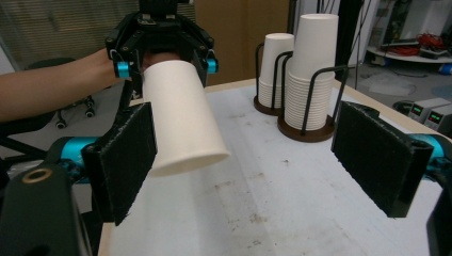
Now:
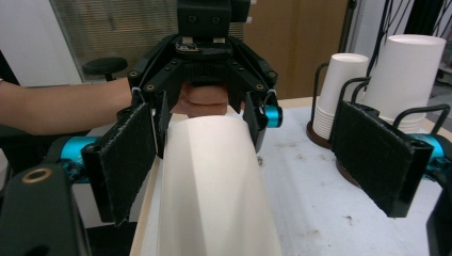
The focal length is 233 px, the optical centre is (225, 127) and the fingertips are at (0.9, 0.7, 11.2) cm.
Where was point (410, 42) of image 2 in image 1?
[315, 18]
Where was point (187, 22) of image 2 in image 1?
[146, 1]
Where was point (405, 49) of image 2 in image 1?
[313, 24]
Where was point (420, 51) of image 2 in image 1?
[323, 25]
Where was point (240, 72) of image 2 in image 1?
[188, 38]
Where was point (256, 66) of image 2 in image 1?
[199, 34]
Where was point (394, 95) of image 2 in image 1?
[309, 61]
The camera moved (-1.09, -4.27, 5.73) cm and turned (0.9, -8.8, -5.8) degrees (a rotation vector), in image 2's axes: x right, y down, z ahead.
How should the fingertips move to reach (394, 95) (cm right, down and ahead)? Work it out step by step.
Match in image 1: (309, 61)
Lens distortion: small
Corrected for the turn = (309, 61) rotated by (-0.9, 8.8, 5.8) degrees = (358, 72)
Shift in x = 358 - 394 = -36 px
Pixels from centre = 358 - 225 = 133 px
Depth = (focal length * move right - pixels from centre * move ahead) / shift = (233 * (-1.09) - 133 * 5.73) / (-36) = (-253.97 - 762.09) / (-36) = -1016.06 / (-36) = 28.2 cm
Right of the camera: about 20.7 cm
Down from the camera: about -4.0 cm
From the fingertips = (right, down, depth) - fingertips = (20.7, -4.0, 28.2) - (0.9, 0.7, 11.2) = (19.8, -4.7, 17.0) cm
Is that point where the fingertips would close? no
